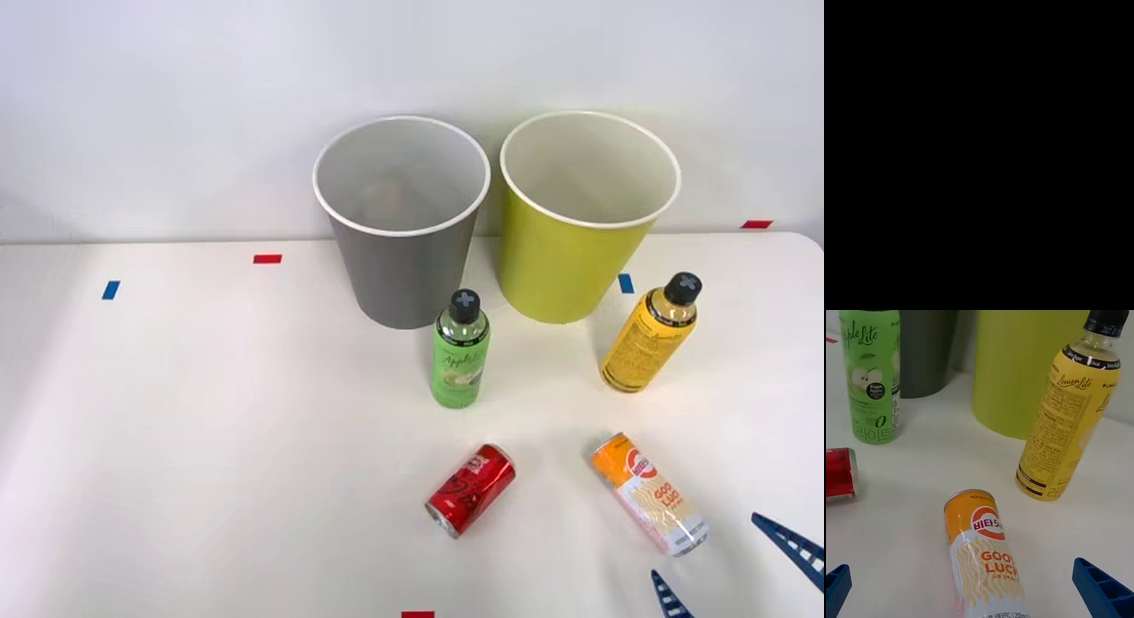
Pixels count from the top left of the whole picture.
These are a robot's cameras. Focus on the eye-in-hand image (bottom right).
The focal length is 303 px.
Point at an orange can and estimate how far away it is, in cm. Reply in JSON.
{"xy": [985, 575], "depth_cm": 22.0}
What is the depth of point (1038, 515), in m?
0.347
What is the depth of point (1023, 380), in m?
0.397
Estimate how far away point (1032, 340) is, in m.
0.363
